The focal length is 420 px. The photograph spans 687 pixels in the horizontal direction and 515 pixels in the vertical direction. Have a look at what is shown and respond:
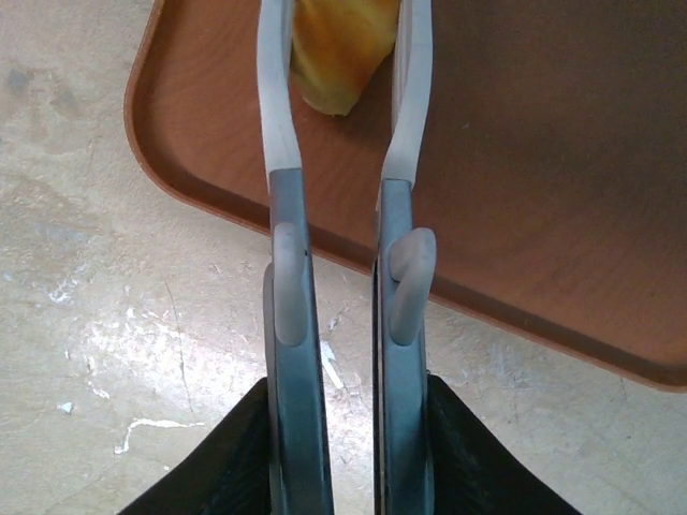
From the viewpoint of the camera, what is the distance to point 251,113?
16.4 centimetres

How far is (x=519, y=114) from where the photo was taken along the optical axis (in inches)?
6.58

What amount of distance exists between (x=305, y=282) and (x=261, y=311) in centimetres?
9.8

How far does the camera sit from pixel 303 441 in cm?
7.8

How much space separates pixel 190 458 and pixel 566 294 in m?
0.16

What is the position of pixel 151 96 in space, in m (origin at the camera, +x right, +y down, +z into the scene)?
(-0.074, -0.061, 0.160)

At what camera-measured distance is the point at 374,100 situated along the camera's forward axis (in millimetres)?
165

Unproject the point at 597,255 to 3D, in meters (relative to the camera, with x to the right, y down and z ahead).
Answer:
(0.106, 0.000, 0.175)

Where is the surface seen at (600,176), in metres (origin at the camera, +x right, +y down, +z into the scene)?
(0.106, -0.032, 0.171)

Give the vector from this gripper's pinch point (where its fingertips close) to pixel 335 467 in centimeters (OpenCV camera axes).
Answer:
(-0.5, 6.1, 8.8)

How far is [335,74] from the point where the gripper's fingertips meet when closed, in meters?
0.10

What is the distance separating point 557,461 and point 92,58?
0.850ft

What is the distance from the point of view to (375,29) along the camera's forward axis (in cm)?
13.3

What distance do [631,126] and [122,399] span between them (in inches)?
9.44

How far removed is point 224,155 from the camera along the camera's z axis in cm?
16.5

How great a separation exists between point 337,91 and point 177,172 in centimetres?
7.2

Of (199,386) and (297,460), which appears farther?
(199,386)

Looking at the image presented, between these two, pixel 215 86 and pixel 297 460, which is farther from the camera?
pixel 215 86

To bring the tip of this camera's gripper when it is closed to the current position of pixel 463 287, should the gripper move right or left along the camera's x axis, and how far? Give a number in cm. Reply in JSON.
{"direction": "right", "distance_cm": 4.8}

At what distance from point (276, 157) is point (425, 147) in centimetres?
9.5

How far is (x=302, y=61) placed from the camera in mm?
130

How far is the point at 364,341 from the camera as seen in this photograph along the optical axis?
17.8 cm

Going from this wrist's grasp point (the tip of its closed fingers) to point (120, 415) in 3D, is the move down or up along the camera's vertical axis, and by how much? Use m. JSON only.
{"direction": "down", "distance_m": 0.036}

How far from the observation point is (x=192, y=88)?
16.2 cm

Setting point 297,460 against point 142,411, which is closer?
point 297,460
